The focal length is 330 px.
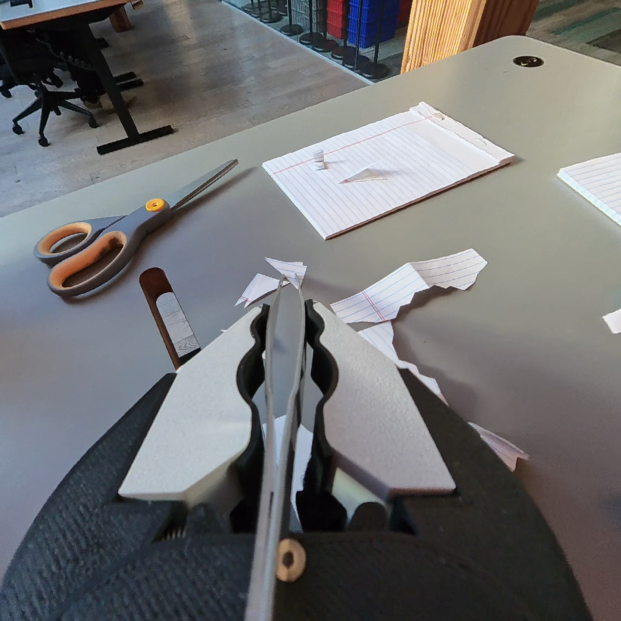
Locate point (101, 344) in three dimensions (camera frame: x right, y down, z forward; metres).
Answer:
(-0.148, 0.025, 0.220)

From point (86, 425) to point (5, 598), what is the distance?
0.171 meters

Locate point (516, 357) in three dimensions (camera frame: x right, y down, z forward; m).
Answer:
(0.127, 0.031, 0.208)

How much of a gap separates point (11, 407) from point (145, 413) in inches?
7.65

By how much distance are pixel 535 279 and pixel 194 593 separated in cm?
27.5

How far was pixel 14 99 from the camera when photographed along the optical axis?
2.997m

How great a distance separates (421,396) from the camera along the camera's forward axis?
0.086 meters

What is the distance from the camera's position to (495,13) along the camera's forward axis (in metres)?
0.652

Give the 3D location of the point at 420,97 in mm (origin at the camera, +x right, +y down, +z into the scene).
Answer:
(128, -248, 413)

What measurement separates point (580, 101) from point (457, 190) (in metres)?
0.216

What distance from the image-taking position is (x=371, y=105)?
40.6cm

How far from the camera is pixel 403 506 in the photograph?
0.197 feet

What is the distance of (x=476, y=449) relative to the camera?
72 mm

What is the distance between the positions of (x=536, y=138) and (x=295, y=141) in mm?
241

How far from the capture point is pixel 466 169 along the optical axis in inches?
12.53

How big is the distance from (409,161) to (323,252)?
14.3 centimetres

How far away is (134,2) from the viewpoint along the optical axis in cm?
194.6

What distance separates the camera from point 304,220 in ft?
0.955
